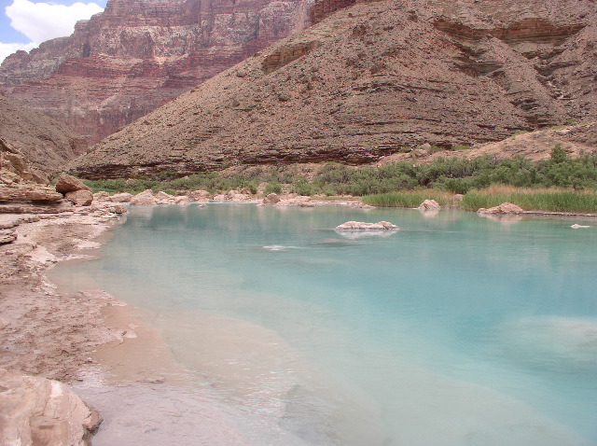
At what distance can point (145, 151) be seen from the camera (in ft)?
175

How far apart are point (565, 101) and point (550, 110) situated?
463 centimetres

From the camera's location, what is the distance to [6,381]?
2.69 meters

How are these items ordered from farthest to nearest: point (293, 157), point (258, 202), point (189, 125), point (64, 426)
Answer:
point (189, 125), point (293, 157), point (258, 202), point (64, 426)

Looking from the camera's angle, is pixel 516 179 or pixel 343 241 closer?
pixel 343 241

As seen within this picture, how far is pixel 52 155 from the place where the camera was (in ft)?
236

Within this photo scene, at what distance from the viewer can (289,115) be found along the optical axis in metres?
50.5

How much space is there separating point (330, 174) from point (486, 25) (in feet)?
113

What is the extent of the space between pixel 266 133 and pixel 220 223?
34230mm

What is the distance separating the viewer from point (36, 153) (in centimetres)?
6606

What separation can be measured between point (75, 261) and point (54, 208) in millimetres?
9428

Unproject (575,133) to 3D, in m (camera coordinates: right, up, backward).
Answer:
(15.88, 5.11, -29.58)

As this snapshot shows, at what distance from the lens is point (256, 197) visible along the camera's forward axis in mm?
35688

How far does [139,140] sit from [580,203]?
49371 mm

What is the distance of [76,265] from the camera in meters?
8.07

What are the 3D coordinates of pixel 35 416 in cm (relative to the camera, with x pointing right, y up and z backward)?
(-124, -91, -242)

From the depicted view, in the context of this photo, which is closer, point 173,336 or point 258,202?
point 173,336

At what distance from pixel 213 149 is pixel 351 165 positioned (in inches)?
606

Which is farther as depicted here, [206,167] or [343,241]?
[206,167]

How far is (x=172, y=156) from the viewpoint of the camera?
50656 millimetres

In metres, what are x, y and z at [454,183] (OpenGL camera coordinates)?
(7.56, 1.92, -24.92)

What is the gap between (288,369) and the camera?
3.78 m

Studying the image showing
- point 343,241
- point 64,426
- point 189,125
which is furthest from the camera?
point 189,125
